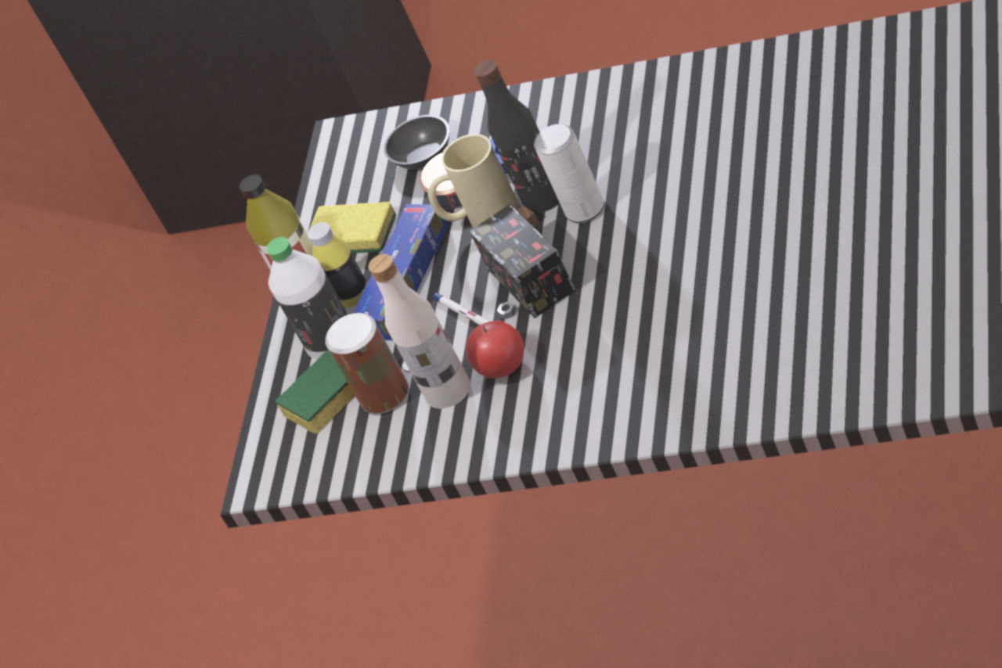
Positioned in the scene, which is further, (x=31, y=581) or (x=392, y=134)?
(x=31, y=581)

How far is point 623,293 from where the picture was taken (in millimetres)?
3288

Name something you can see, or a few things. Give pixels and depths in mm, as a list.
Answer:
- bottle (337, 264): 3391 mm

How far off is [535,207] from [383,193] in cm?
25.1

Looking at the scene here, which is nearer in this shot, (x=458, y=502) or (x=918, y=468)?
(x=918, y=468)

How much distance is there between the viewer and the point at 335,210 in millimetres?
3550

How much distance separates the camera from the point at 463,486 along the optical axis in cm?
316.6

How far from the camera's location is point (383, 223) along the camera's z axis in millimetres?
3505

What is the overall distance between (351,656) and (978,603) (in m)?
1.00

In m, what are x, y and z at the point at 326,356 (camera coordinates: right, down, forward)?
(-0.221, 0.028, 3.349)

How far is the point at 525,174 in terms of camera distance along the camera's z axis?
339.5 cm

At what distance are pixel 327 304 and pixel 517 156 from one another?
0.31 metres

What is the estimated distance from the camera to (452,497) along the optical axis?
10.446 ft

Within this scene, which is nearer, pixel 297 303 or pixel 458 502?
pixel 297 303

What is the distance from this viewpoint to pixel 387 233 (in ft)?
11.52

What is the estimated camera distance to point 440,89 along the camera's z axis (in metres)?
5.11

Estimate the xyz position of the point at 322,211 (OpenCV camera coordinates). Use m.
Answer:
(-0.241, -0.165, 3.559)

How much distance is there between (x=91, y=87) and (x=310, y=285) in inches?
64.54
